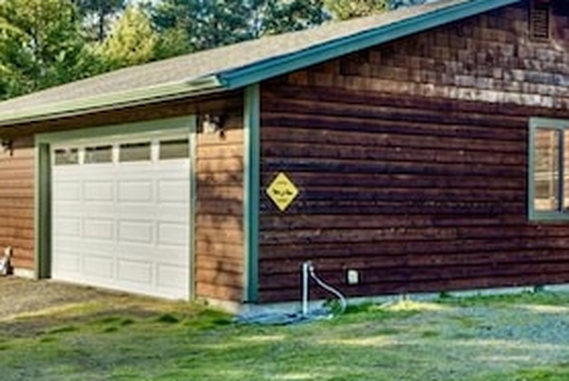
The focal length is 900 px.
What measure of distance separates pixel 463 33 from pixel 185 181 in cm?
377

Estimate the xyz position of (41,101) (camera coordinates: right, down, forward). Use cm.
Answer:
(-379, -139, 1442)

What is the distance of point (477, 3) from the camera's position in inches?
411

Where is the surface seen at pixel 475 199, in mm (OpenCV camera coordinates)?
(2339, 113, 10836)

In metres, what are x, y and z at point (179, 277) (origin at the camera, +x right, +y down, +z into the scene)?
(-1.22, 1.02, 10.57)

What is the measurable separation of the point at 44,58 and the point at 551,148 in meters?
21.1

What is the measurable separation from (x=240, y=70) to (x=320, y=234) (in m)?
2.05

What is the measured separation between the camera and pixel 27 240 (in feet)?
46.0

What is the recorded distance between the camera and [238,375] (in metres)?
6.31

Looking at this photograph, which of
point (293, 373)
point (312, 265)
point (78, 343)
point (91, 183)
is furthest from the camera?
point (91, 183)

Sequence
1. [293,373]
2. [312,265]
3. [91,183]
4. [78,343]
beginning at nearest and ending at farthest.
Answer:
1. [293,373]
2. [78,343]
3. [312,265]
4. [91,183]

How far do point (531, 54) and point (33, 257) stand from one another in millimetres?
7813

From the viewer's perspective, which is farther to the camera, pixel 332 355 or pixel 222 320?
pixel 222 320

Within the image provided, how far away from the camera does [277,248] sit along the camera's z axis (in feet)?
30.9

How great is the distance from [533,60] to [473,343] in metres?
5.25

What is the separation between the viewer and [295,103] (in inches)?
376

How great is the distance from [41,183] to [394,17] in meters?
5.89

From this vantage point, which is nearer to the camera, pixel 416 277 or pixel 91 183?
pixel 416 277

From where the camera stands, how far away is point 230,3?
126 ft

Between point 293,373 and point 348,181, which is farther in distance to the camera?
point 348,181

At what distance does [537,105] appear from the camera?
448 inches

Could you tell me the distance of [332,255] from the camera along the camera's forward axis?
976 cm

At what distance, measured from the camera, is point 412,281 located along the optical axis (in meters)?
10.3
